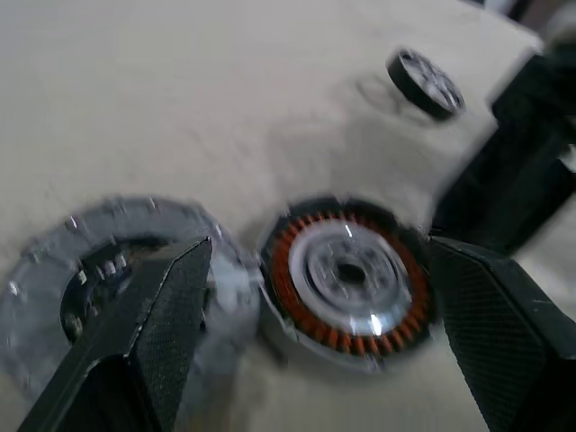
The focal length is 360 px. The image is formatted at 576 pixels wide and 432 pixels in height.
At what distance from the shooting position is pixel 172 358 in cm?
7.3

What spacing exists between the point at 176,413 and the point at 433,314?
87 mm

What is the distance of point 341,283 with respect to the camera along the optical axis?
12.1 cm

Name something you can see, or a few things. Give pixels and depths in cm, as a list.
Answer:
- lid [90,279]: 9.3 cm
- spoked rotor [425,82]: 23.3 cm

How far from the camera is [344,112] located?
24.1 centimetres

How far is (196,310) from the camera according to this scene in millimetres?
94

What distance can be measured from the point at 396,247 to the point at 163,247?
85mm

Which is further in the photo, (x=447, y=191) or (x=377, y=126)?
(x=377, y=126)

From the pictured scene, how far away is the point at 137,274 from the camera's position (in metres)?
0.078

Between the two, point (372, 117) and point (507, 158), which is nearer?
point (507, 158)

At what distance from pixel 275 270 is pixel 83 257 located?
5.7 centimetres

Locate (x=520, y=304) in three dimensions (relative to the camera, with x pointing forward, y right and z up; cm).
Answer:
(6.3, 4.2, -1.6)

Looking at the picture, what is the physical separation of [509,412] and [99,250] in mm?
104

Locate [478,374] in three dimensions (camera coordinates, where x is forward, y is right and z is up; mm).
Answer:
(74, 40, -34)

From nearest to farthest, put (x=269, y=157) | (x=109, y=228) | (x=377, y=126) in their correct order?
(x=109, y=228), (x=269, y=157), (x=377, y=126)

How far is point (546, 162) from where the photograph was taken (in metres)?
0.121

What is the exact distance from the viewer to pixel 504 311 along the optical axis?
66mm

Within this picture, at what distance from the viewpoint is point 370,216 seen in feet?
0.478
